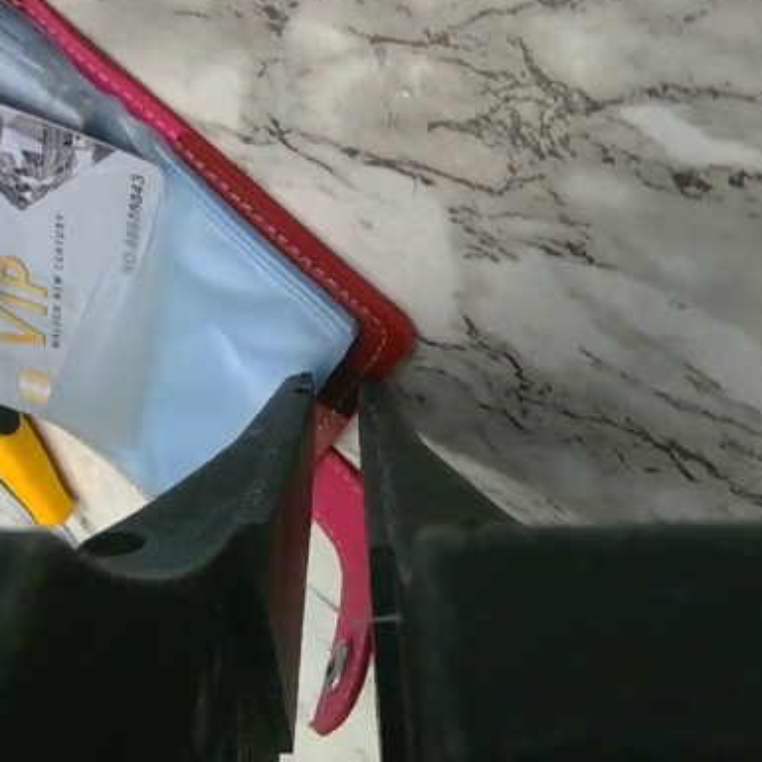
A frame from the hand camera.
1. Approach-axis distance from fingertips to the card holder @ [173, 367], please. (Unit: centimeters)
1.6
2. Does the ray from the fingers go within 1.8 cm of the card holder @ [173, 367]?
No.
